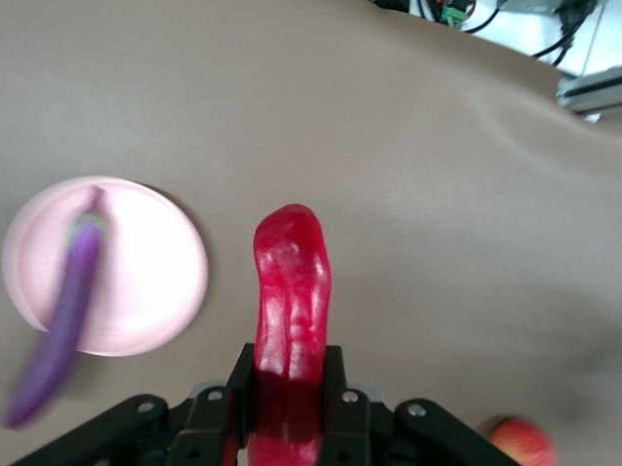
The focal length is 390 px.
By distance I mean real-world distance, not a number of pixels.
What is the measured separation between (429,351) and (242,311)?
25.9cm

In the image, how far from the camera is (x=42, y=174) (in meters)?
0.418

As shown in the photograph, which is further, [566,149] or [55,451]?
[566,149]

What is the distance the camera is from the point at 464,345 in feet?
1.739

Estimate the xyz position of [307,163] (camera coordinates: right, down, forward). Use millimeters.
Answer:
(-5, -84, 461)

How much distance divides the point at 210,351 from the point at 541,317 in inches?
18.18

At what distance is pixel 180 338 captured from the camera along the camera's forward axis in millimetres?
464

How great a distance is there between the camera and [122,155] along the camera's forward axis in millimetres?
428

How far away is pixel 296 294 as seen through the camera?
128 millimetres

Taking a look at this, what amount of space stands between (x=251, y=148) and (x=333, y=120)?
103mm

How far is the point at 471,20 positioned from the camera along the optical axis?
46.9 cm

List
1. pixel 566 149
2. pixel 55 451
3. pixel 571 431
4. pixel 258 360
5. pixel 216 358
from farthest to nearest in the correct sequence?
pixel 571 431 > pixel 566 149 > pixel 216 358 > pixel 258 360 > pixel 55 451

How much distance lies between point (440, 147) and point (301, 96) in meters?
0.186

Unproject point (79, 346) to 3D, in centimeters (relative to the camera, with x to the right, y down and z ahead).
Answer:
(-23.7, 11.6, 39.2)

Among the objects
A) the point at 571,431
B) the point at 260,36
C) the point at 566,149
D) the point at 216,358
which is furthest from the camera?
the point at 571,431

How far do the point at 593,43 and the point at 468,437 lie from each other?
1.969 feet

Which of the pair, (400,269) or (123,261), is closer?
(123,261)

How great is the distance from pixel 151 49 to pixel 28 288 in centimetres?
29.0

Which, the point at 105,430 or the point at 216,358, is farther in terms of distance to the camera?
the point at 216,358

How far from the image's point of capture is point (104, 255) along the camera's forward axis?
432 mm

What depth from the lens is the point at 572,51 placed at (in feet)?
1.627

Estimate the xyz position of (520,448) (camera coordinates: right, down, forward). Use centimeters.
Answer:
(28.0, 28.9, 50.3)

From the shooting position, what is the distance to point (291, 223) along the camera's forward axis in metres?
0.130
